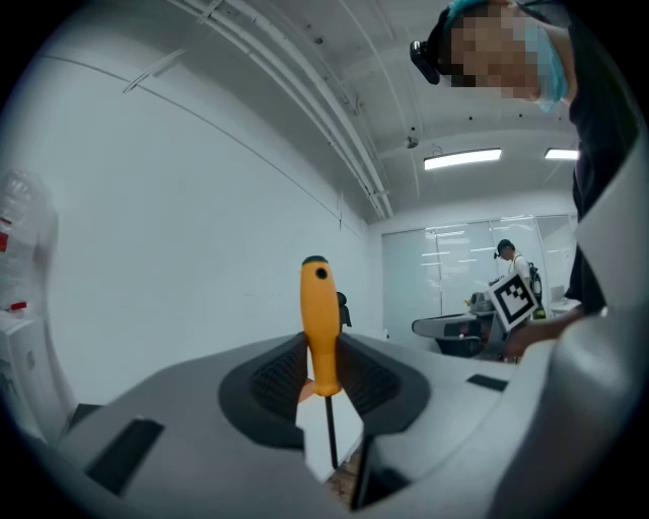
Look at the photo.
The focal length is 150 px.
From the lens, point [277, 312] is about 111 centimeters away.
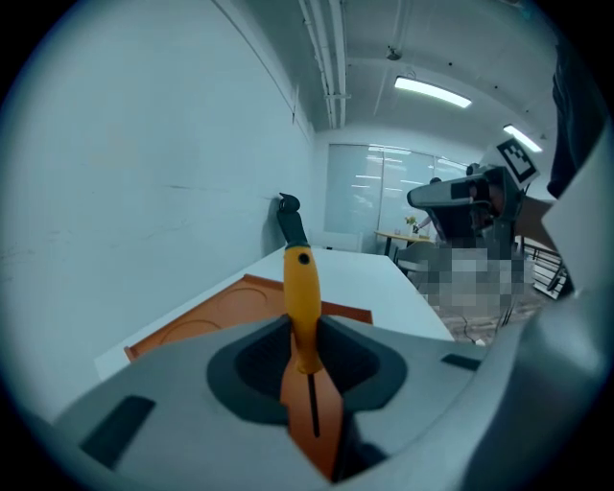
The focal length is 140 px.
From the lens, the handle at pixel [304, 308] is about 10 centimeters away.
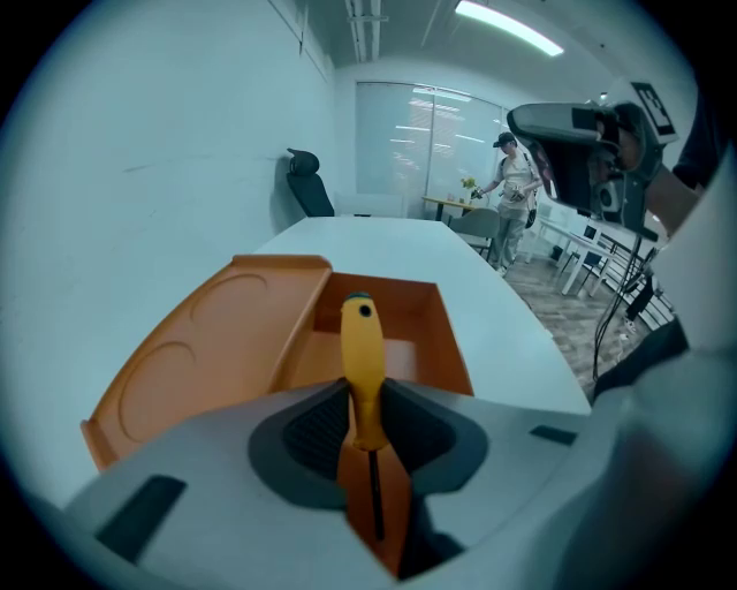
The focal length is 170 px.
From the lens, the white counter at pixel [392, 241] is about 45 centimeters away.
